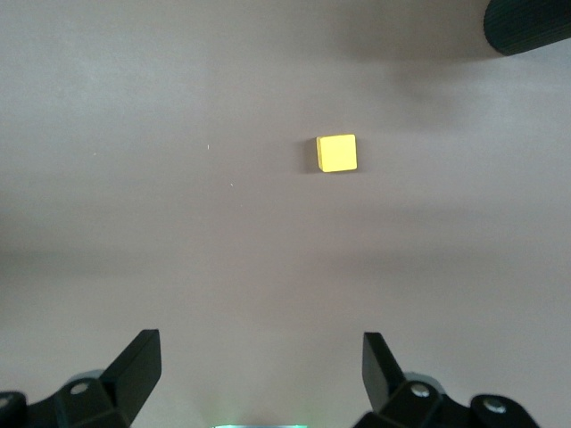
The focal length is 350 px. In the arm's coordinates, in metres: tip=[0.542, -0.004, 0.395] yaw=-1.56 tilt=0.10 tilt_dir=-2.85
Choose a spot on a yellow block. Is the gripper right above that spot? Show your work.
Yellow block: pixel (335, 149)
Going straight down, the gripper lands at: (271, 199)
Offset right in the picture ~ 0.093 m
Offset up in the picture ~ 0.080 m
Picture right, in the arm's axes = (cos(yaw), sin(yaw)) = (cos(-1.56), sin(-1.56)) = (0.011, -1.000)
Picture up, in the arm's axes = (-sin(yaw), cos(yaw)) = (1.000, 0.011)
Move = offset right * picture right + offset up * picture up = 0.093 * (0.011, -1.000) + 0.080 * (1.000, 0.011) = (0.081, -0.092) m
Target = tip + move = (0.542, -0.004) + (0.081, -0.092) = (0.623, -0.096) m
Length of the move = sqrt(0.081**2 + (-0.092)**2) = 0.123 m
Lined up (within 0.02 m)? 0.123 >= 0.02, so no
